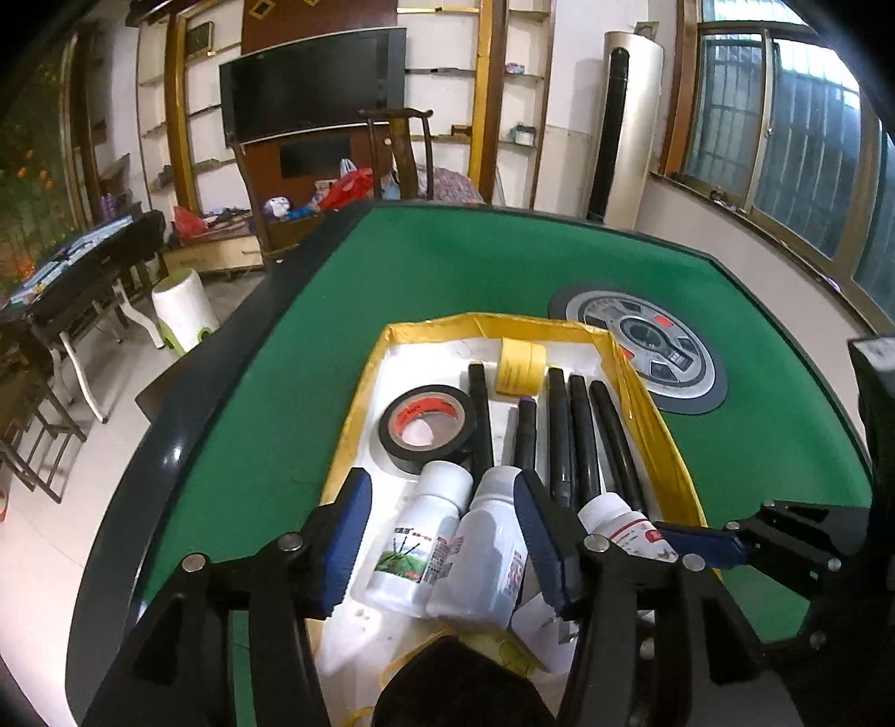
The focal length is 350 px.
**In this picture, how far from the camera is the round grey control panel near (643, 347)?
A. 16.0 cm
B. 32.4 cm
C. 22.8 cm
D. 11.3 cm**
B

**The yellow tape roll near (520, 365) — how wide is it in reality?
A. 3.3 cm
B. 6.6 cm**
A

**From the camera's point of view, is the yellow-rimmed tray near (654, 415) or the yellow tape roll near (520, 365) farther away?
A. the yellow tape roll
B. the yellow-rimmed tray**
A

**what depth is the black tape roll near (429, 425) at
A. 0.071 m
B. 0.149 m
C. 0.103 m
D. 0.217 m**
D

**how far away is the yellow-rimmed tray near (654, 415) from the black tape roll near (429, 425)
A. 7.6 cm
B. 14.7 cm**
B

